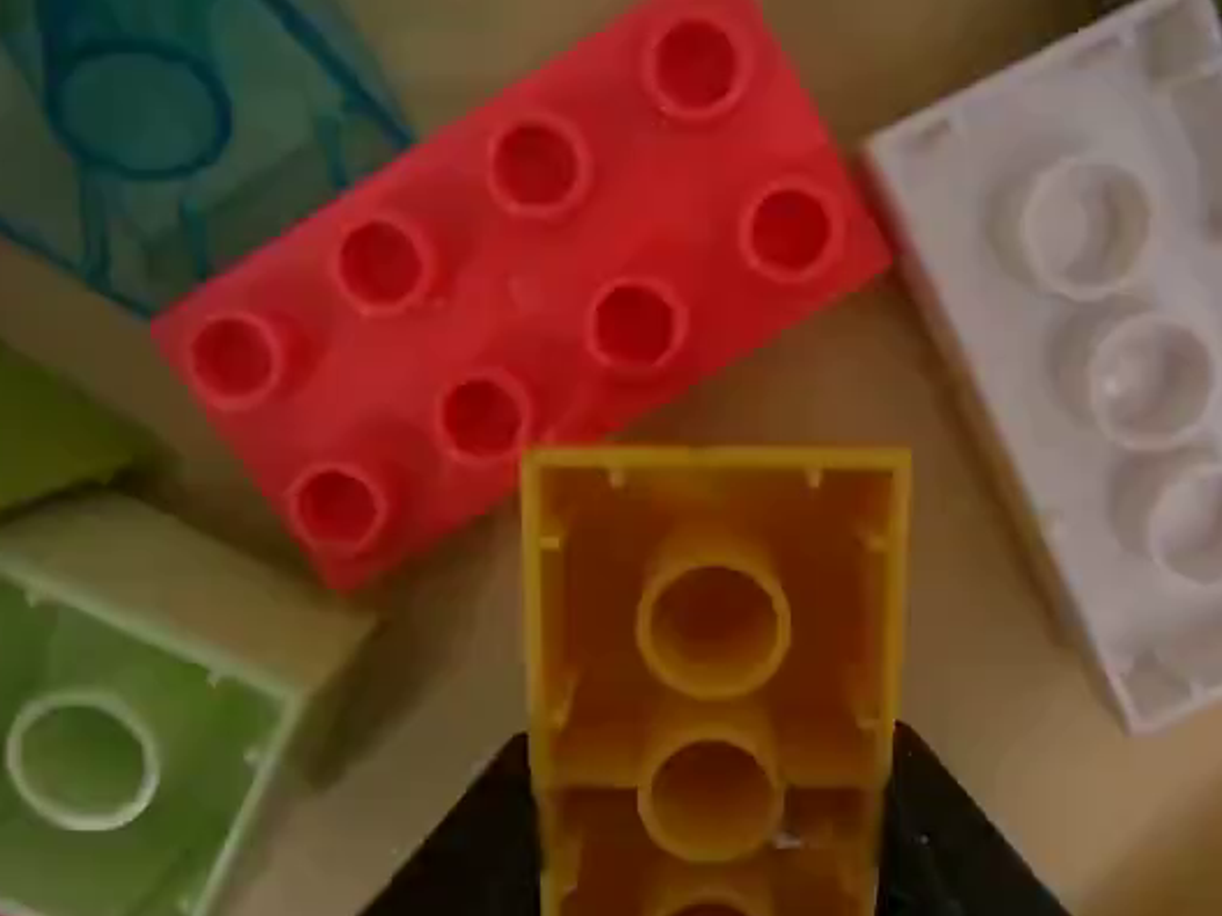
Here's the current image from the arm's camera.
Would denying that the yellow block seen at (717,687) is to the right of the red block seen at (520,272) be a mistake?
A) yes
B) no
A)
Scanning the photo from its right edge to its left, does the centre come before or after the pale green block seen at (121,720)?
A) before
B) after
A)
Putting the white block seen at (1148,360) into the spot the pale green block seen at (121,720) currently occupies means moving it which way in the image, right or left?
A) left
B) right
A)
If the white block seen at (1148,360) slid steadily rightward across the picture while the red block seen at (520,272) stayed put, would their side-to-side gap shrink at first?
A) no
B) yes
A)
